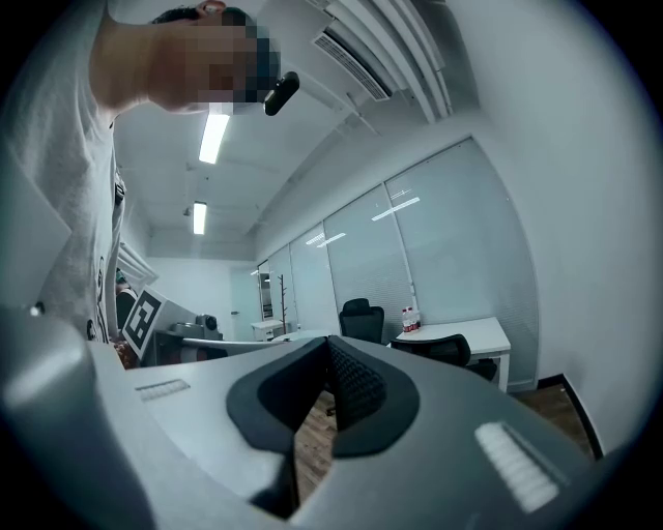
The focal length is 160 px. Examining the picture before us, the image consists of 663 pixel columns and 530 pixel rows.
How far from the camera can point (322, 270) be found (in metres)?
2.20

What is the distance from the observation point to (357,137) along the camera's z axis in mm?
1749

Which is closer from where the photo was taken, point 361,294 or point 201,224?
point 361,294

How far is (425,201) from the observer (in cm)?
125.6

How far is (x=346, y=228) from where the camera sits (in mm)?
1925

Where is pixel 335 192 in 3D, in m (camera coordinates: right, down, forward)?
(0.046, -0.977, 2.046)

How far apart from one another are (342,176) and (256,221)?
8.033 feet

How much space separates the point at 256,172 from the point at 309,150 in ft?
2.91

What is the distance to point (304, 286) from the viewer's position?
8.228 feet

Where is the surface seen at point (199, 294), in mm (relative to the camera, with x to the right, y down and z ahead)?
(-3117, 745, 3015)

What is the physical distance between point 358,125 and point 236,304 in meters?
4.45

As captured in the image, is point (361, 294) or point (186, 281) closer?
point (361, 294)

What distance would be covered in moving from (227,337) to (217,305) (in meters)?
0.83

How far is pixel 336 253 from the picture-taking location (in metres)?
2.04

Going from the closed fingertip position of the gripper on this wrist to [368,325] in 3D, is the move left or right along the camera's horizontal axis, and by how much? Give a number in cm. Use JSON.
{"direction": "right", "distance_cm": 34.7}

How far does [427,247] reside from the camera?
4.128ft

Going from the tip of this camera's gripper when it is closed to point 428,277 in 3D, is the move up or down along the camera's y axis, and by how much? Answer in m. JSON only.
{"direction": "down", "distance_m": 0.079}

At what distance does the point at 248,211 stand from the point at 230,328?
2.83 meters

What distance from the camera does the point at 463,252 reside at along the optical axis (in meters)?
1.04

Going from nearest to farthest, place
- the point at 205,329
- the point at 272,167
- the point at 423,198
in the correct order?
the point at 205,329
the point at 423,198
the point at 272,167

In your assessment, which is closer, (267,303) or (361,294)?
(361,294)

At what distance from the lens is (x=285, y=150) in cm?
184.5

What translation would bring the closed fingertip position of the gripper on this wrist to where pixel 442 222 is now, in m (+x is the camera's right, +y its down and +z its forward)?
(0.955, -0.403, 1.048)

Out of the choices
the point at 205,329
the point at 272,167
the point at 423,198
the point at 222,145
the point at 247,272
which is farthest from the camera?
the point at 247,272

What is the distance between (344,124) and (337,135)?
0.660 ft

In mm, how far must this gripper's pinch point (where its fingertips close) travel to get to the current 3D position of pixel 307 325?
2557

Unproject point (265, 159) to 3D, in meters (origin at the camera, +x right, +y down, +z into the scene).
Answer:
(-0.950, -1.484, 1.921)
